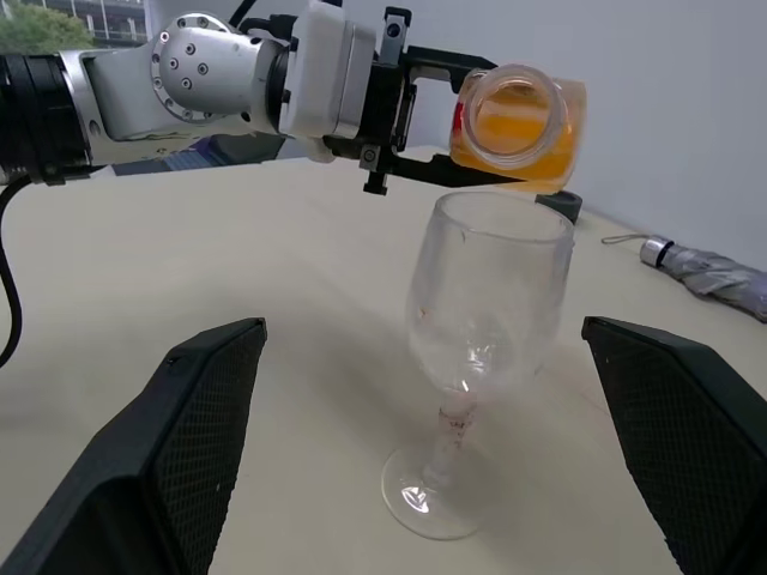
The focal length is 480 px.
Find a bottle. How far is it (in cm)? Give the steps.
Position in the image: (520, 119)
Edges: (456, 111), (579, 142)
Span in pixels = √((579 - 456)² + (142 - 111)²) = 127 px
Actual span ≈ 5.7 cm
Distance from the camera = focal length × actual span / span in pixels = 480 × 5.7 / 127 = 21.5 cm
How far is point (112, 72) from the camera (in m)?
0.255
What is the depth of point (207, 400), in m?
0.072
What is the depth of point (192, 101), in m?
0.254
